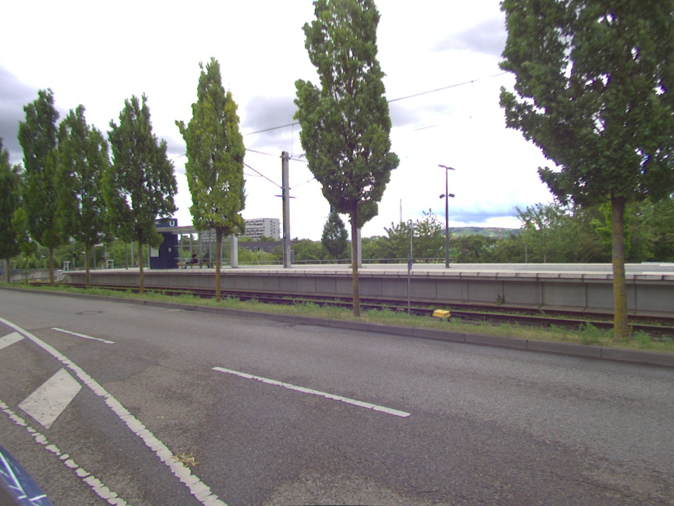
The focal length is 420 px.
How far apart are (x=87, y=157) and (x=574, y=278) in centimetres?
2238

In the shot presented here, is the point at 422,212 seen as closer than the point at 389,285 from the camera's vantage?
No

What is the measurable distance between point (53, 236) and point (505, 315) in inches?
976

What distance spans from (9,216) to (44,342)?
3038cm

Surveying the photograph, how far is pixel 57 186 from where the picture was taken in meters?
20.2

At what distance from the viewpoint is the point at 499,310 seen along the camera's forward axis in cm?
1257

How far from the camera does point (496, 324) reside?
36.0 ft

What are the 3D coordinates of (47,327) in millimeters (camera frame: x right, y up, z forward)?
(-6534, -1646, 9501)

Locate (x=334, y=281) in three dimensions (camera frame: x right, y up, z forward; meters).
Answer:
(-0.12, -1.22, 18.43)

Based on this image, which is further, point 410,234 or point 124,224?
point 410,234

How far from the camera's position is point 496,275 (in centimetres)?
1332

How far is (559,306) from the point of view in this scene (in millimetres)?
12692

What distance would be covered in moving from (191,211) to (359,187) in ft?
21.6

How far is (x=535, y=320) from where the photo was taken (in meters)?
10.6

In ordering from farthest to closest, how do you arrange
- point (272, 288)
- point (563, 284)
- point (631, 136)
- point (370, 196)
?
1. point (272, 288)
2. point (563, 284)
3. point (370, 196)
4. point (631, 136)

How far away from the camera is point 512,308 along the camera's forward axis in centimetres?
1244

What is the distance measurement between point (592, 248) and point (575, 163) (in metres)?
41.2

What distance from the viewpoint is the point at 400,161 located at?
405 inches

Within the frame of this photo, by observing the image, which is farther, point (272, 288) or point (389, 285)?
point (272, 288)

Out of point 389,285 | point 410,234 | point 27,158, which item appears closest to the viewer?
point 389,285

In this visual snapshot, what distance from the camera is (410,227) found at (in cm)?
3206

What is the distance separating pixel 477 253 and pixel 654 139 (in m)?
36.9

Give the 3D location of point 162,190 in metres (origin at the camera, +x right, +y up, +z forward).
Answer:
(-7.36, 2.56, 17.77)
